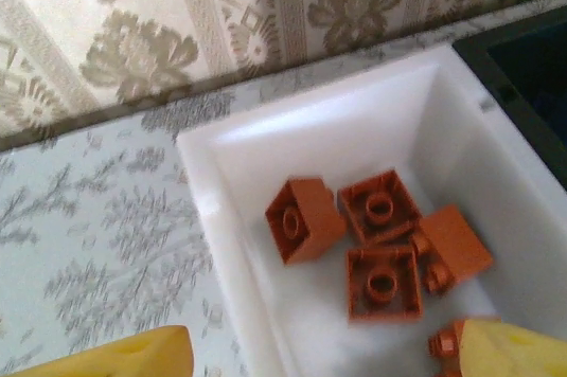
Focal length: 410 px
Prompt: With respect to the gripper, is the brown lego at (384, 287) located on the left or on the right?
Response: right

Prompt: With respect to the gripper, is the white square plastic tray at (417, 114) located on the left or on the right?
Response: right

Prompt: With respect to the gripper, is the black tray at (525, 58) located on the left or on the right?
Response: right

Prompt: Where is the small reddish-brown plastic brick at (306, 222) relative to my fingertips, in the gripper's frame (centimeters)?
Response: 0.7cm to the left, then 2.0cm down, then 9.0cm forward

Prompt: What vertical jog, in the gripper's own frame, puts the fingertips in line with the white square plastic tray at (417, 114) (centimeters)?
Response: 2.0cm up

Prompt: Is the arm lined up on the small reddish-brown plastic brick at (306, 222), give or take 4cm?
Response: yes

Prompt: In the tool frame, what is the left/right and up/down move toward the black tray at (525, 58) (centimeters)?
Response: 9.4cm to the right, then 4.5cm up

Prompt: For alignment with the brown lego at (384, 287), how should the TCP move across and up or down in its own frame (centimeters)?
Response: 2.8cm to the right, then 4.8cm down

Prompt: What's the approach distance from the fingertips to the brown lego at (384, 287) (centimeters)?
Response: 8.0cm

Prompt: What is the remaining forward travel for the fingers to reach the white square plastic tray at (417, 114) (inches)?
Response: 4.7in

